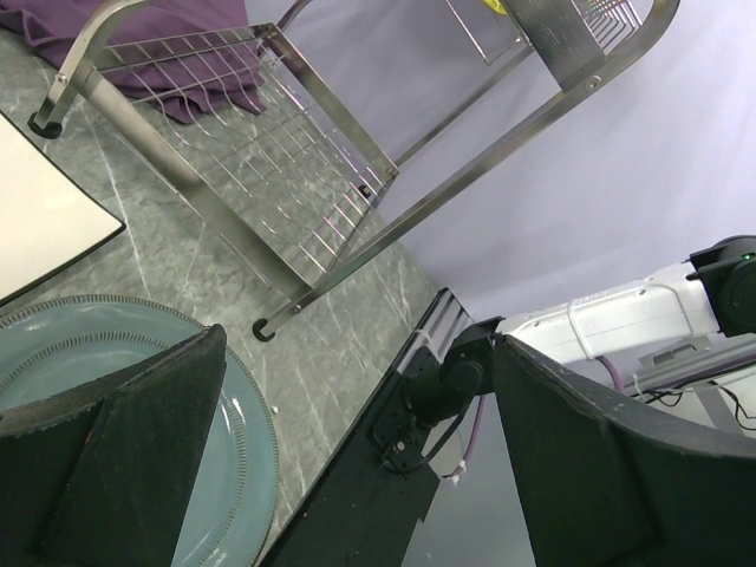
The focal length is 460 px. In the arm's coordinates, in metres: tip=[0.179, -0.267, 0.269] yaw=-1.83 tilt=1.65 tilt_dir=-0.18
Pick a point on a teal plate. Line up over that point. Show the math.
Teal plate: at (64, 343)
Going straight down, the gripper lands at: (67, 527)
Gap right in the image ≈ -0.058 m
Gap up in the image ≈ 0.089 m
Image right, in the arm's axes = (cos(yaw), sin(yaw)) = (cos(-1.83), sin(-1.83)) = (-0.256, -0.967)
Image up, in the arm's axes = (-sin(yaw), cos(yaw)) = (0.967, -0.256)
Move = gap right * image right + gap up * image up = -0.058 * (-0.256, -0.967) + 0.089 * (0.967, -0.256) = (0.101, 0.033) m
Goal = tip + move = (0.179, -0.267) + (0.101, 0.033) = (0.280, -0.234) m
Distance to move = sqrt(0.101^2 + 0.033^2) = 0.106 m
Lined up already (within 0.02 m)? 0.106 >= 0.02, so no
